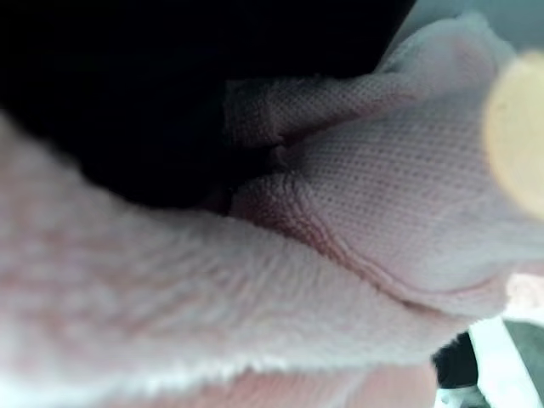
Input: Give the depth of point (538, 119) relative to the camera.
Options: 3 inches | 6 inches
Output: 3 inches
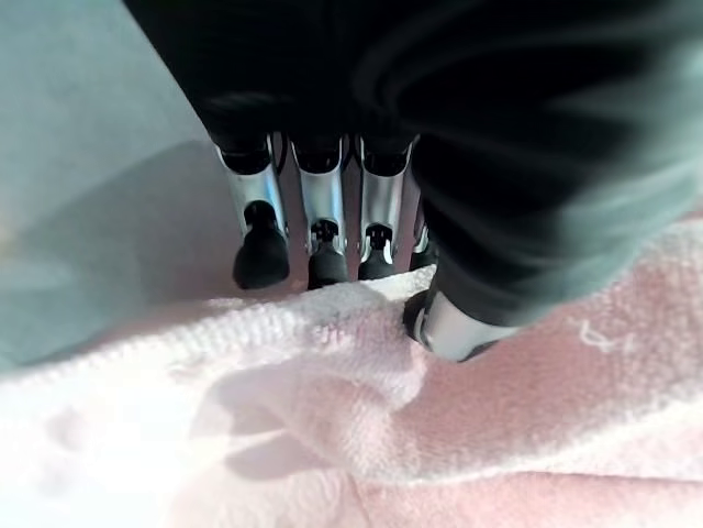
Input: Give the depth of point (6, 284) relative to the camera.
Options: 12 inches | 7 inches
Output: 7 inches
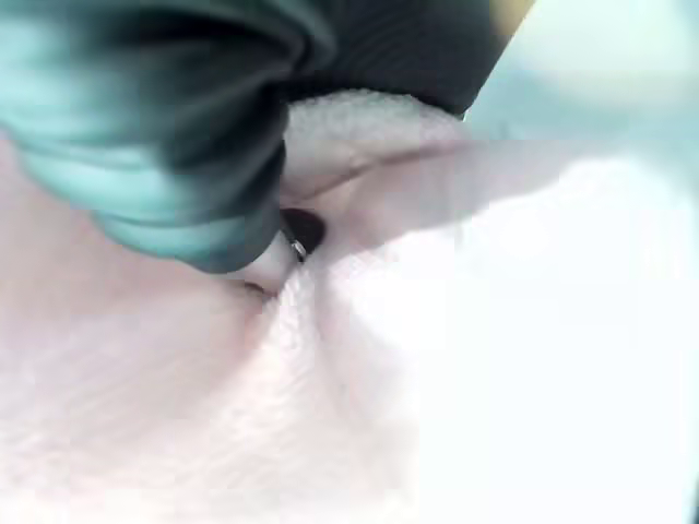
Input: Give the depth of point (90, 474) relative to the camera.
Options: 1 inch | 3 inches
Output: 3 inches
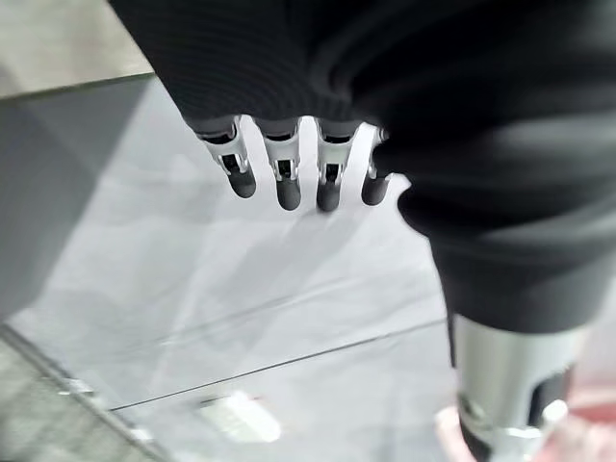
Input: Give the depth of point (242, 438) relative to the camera.
Options: 11 inches | 5 inches | 22 inches | 47 inches
Output: 22 inches
